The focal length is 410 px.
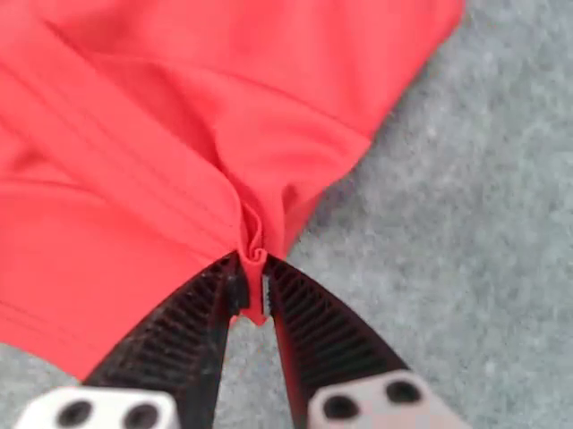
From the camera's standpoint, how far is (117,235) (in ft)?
0.50

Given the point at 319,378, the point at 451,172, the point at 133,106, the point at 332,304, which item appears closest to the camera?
the point at 319,378

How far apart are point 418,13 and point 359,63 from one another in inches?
1.02

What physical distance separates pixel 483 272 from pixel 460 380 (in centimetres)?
5.7

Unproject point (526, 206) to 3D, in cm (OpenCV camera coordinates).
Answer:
(10.9, -0.1, 18.1)

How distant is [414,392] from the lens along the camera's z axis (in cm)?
7.6

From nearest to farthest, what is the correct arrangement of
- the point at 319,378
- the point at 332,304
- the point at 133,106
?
the point at 319,378
the point at 332,304
the point at 133,106

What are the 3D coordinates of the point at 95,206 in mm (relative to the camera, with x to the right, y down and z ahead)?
(-68, -1, 149)

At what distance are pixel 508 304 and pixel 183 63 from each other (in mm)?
177

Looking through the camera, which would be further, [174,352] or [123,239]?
[123,239]

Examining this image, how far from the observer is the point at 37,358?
170mm

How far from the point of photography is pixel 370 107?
0.486 ft

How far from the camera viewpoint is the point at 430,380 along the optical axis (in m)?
0.20

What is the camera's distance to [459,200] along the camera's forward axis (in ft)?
0.58

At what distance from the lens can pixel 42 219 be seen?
0.490ft

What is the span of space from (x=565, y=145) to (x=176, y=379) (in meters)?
0.18

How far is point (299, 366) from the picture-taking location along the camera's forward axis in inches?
3.42

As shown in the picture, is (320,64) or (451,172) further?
(451,172)

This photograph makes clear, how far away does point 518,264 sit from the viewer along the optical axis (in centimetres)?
18.8

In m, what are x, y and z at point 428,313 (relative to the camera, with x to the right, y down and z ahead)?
(0.068, 0.049, 0.189)

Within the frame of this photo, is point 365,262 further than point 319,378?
Yes

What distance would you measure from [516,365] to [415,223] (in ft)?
0.31
